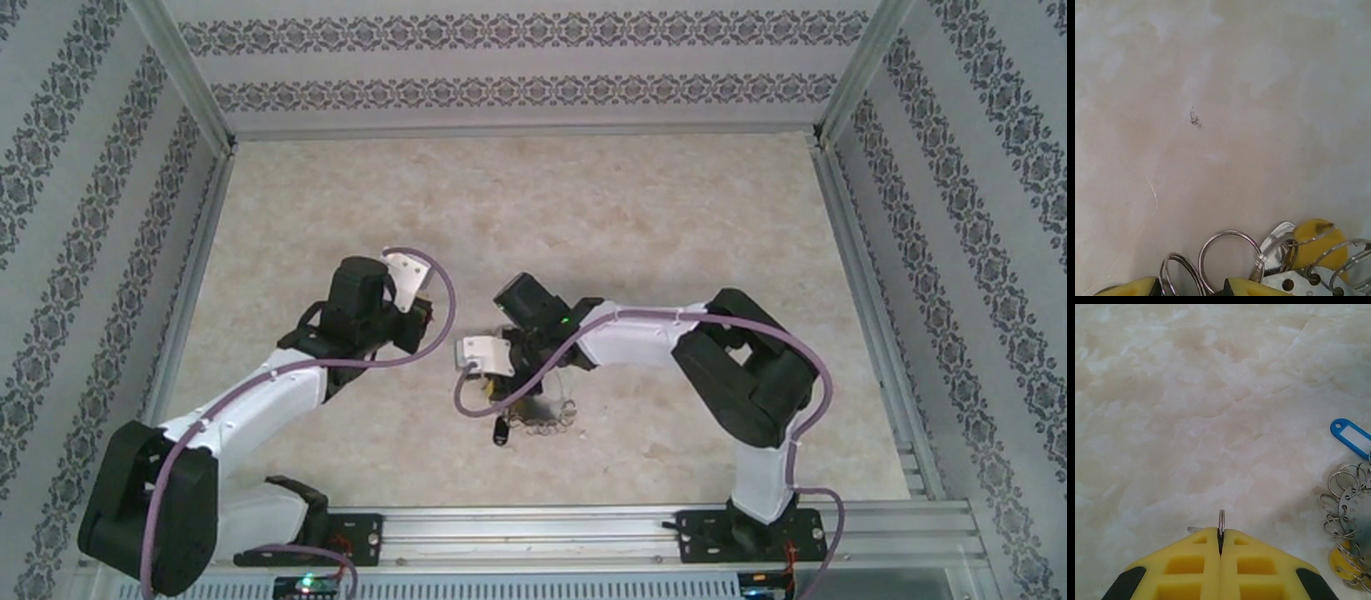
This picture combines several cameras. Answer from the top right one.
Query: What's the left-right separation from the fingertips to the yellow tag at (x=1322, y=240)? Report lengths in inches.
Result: Right: 1.9 in
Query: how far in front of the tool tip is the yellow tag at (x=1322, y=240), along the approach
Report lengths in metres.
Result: 0.018 m
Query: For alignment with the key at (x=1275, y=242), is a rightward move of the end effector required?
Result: Yes
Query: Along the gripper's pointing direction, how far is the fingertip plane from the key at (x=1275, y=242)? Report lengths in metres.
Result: 0.018 m
